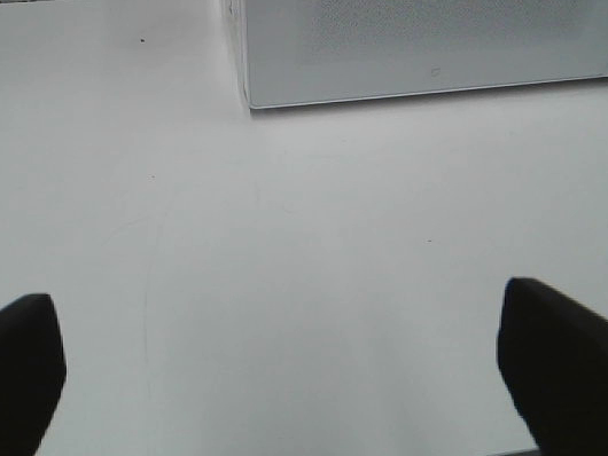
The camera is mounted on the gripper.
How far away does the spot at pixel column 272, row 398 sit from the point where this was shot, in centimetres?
38.2

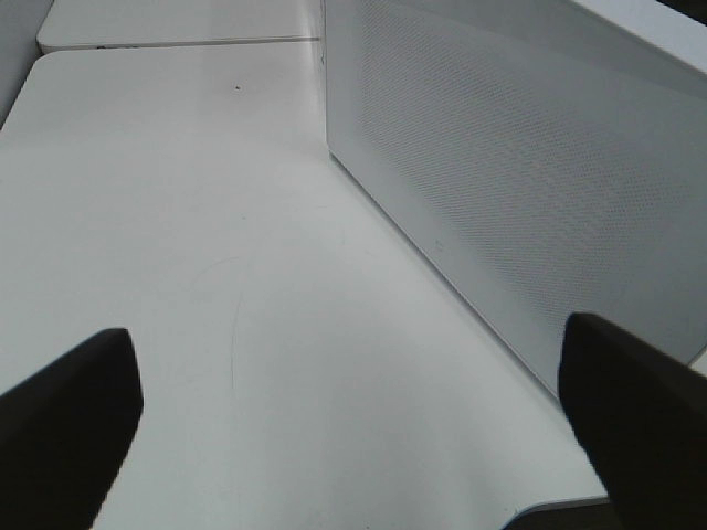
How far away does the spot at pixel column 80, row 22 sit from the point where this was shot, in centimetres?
71.1

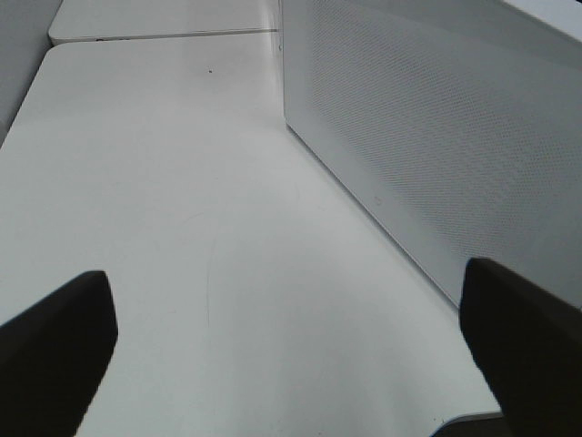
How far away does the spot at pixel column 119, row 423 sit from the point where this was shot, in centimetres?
33.0

